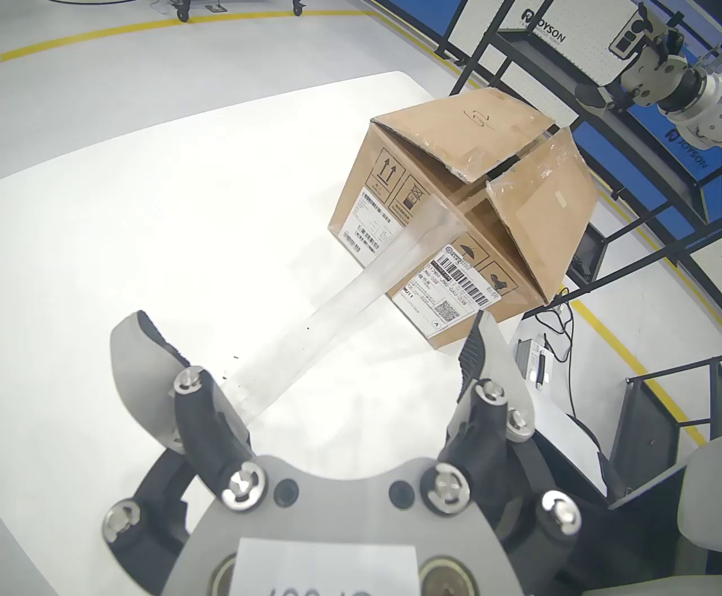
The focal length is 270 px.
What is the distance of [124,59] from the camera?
1280mm

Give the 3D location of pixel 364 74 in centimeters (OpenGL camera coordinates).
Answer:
(14.3, 170.2, -194.3)

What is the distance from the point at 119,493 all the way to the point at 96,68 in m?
1.99

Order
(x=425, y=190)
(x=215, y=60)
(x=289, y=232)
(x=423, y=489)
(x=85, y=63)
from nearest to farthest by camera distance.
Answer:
(x=423, y=489) < (x=425, y=190) < (x=289, y=232) < (x=85, y=63) < (x=215, y=60)

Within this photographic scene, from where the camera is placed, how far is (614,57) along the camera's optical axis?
5.750 feet

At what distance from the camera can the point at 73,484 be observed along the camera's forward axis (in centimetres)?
20.3

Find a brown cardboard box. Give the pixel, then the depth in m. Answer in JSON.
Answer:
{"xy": [452, 226], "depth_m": 0.250}

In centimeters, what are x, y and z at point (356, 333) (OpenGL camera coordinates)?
(1.4, -3.8, -33.5)

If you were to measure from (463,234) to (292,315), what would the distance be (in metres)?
0.20

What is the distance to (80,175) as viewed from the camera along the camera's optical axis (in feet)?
1.01

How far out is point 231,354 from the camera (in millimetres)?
285

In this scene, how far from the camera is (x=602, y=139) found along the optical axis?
2.12 meters

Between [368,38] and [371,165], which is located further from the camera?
[368,38]

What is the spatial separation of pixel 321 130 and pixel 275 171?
149 millimetres

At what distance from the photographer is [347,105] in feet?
1.77

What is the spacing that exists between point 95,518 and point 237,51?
2294 millimetres

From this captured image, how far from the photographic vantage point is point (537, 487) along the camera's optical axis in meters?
0.07

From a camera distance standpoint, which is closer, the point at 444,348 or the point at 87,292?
the point at 87,292
